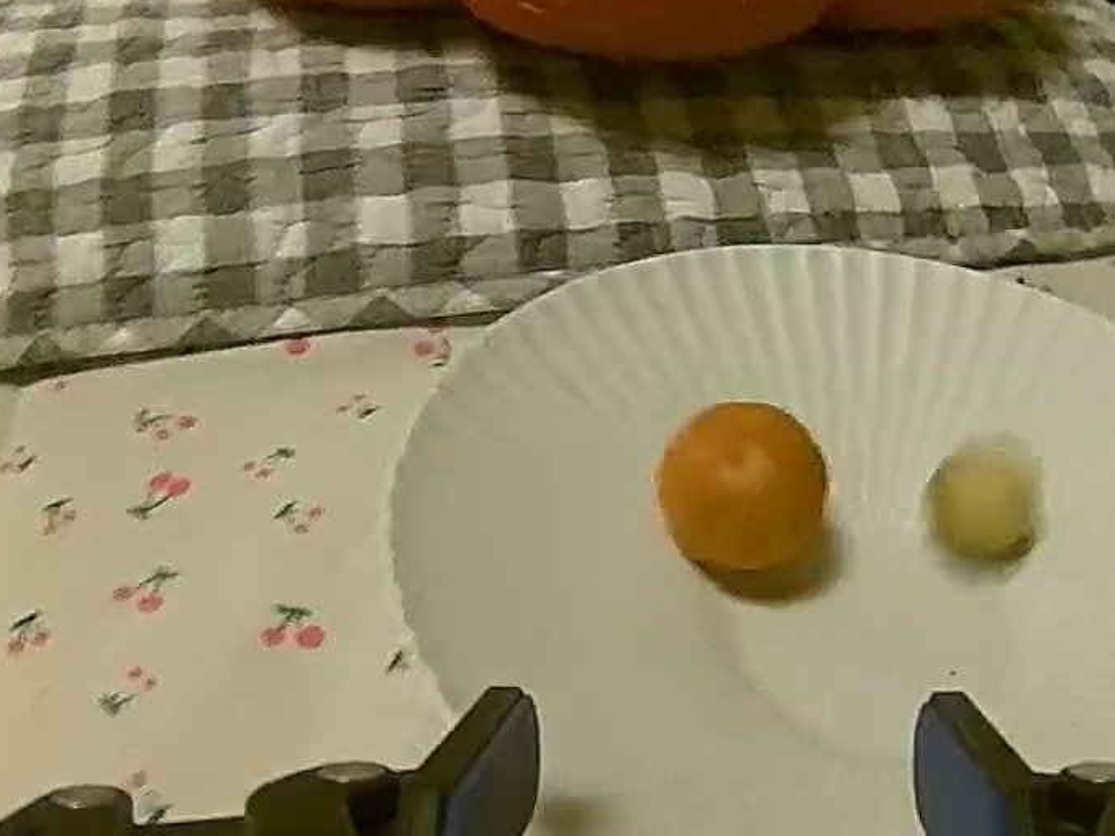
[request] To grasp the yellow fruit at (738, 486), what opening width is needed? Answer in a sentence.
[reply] The real width of the yellow fruit at (738, 486) is roughly 1.4in.
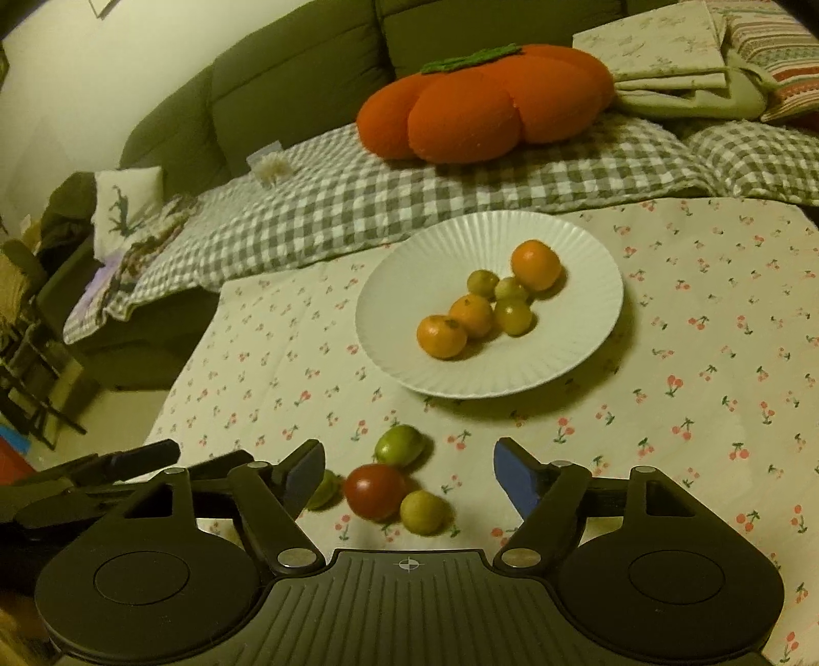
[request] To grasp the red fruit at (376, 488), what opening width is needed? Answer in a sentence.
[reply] The real width of the red fruit at (376, 488) is roughly 1.4in.
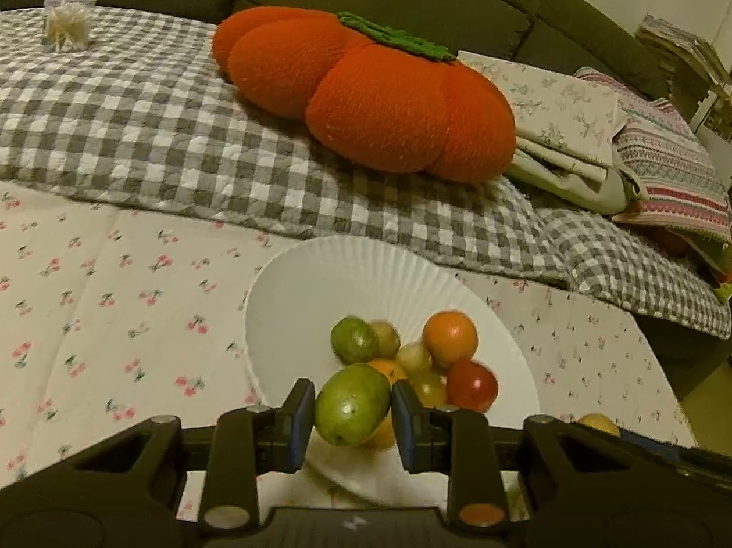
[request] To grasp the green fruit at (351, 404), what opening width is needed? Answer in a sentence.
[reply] The real width of the green fruit at (351, 404) is roughly 1.0in.
